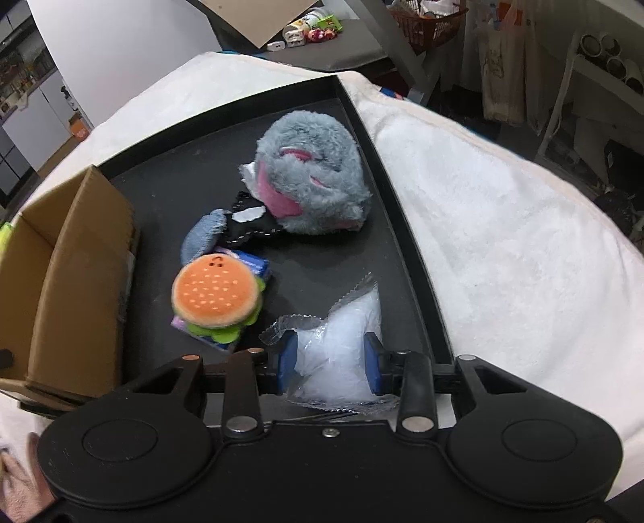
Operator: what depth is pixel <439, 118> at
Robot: Around 28.4 cm.
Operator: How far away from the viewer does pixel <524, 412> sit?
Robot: Around 5.2 cm.
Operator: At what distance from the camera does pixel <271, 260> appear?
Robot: Around 23.2 cm.
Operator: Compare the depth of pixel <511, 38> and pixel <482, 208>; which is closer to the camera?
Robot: Pixel <482, 208>.
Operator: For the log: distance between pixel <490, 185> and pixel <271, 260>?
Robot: Around 19.8 cm.
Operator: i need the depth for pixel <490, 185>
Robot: Around 23.1 cm.
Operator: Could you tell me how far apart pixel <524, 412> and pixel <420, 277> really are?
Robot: Around 13.8 cm.
